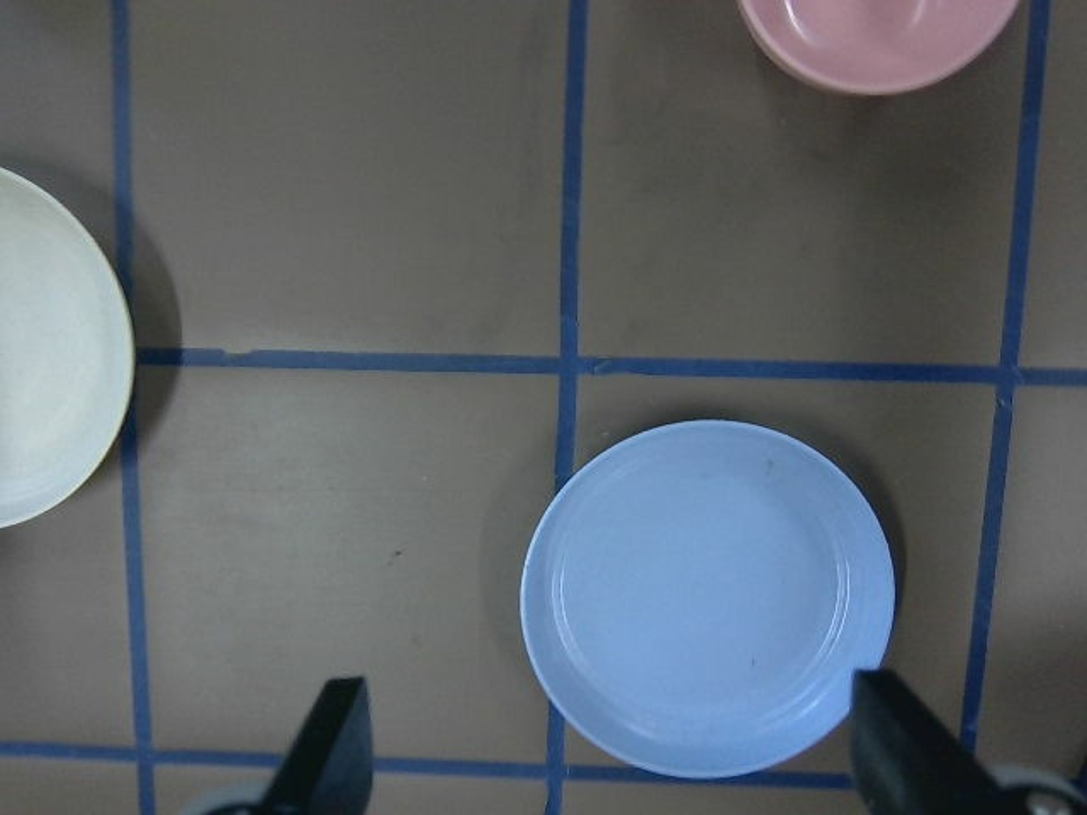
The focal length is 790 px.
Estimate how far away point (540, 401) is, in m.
0.44
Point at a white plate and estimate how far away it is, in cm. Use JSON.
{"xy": [707, 584], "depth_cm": 44.8}
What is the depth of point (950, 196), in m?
0.42
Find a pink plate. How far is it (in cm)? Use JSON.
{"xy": [855, 46], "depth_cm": 40.4}
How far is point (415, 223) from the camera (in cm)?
43.0
